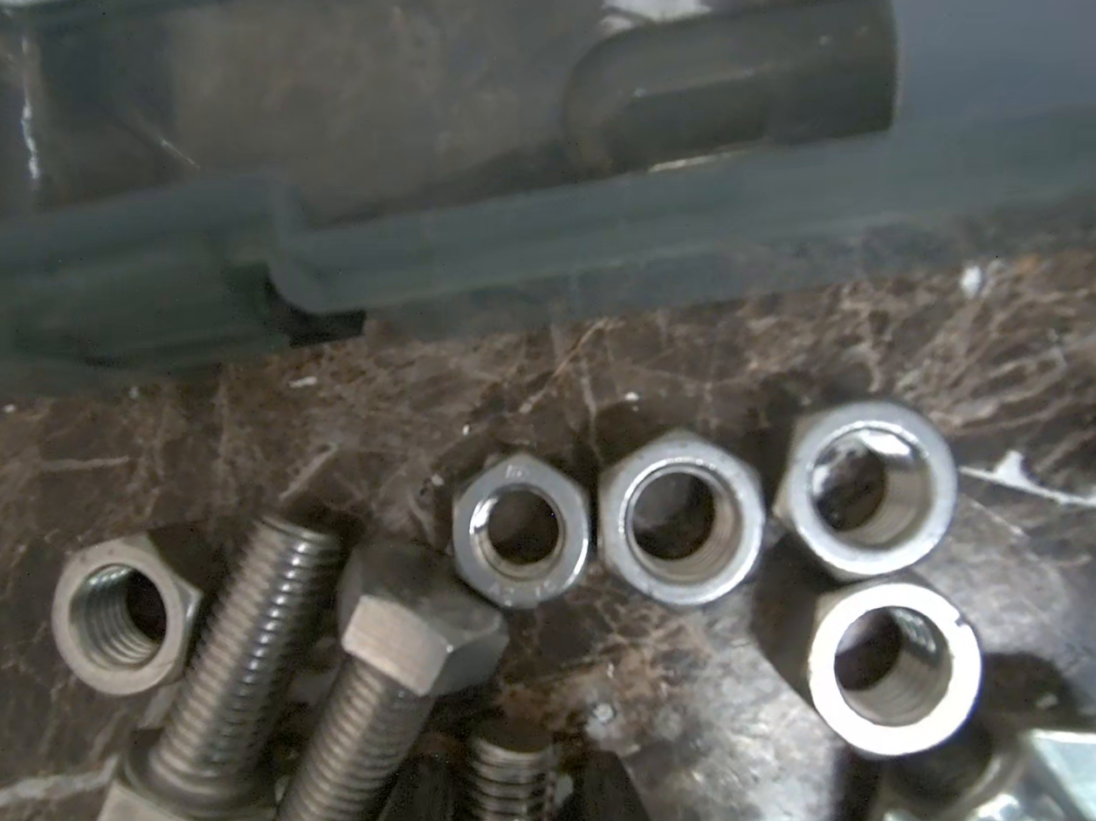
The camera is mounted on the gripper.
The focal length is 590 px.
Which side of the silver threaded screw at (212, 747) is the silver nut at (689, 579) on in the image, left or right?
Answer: right
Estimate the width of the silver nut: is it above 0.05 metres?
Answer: no
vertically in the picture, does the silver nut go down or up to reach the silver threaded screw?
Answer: down
